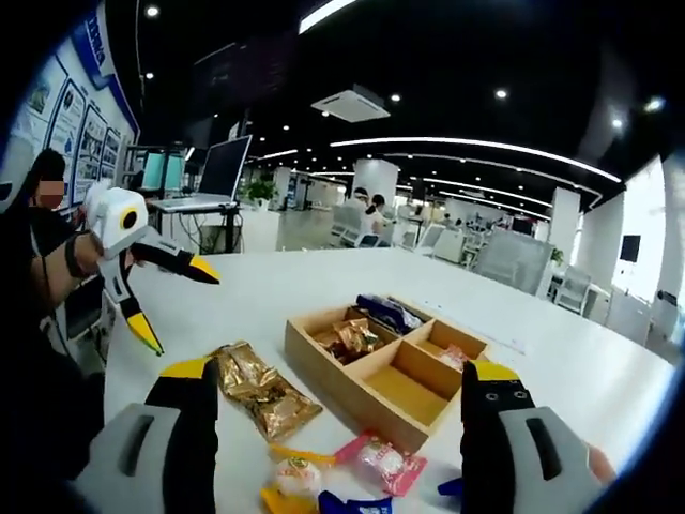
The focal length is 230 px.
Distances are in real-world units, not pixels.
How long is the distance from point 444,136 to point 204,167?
4039 mm

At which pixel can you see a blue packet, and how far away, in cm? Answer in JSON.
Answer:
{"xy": [387, 312], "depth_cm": 29.9}

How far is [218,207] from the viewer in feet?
2.087

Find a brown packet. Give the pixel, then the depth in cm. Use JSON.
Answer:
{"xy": [353, 337], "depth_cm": 25.9}

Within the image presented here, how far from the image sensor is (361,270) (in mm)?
675

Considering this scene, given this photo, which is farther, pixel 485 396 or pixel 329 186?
pixel 329 186

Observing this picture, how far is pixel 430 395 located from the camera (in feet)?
0.694

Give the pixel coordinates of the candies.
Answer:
(386, 460)

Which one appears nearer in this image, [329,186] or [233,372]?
[233,372]

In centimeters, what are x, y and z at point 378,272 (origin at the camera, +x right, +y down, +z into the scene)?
(11.6, 3.7, 68.5)

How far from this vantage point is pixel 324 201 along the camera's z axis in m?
5.188

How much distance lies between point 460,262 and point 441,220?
1.121m

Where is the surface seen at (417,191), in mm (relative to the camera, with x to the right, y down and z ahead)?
(1336, -1197, 3601)

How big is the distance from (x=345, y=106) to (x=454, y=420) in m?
3.665

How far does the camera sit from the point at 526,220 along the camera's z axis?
4.017 m

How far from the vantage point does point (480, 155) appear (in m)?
3.714

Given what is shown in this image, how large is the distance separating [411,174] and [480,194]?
1.809m

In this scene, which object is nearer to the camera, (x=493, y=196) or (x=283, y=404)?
(x=283, y=404)

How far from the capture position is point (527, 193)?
13.452 ft

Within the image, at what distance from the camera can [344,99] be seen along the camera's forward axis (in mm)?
2601

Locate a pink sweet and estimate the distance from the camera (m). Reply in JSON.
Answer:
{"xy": [455, 357], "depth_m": 0.251}

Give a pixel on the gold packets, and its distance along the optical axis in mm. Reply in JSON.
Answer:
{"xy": [257, 389], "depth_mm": 185}
